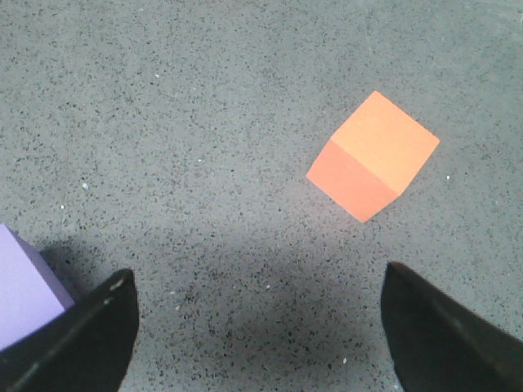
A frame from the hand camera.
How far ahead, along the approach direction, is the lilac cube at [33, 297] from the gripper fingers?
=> 7.0 centimetres ahead.
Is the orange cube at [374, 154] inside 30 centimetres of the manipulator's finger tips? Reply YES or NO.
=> YES
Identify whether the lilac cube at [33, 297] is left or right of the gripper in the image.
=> Pretty sure it's left.
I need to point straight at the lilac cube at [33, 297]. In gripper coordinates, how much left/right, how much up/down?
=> Shift 11.5 centimetres left and 5.1 centimetres down.
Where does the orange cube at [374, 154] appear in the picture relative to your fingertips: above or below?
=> The orange cube at [374, 154] appears above the fingertips in the picture.
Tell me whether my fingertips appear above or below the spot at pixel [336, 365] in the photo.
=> In the photo, the fingertips are above the spot at pixel [336, 365].
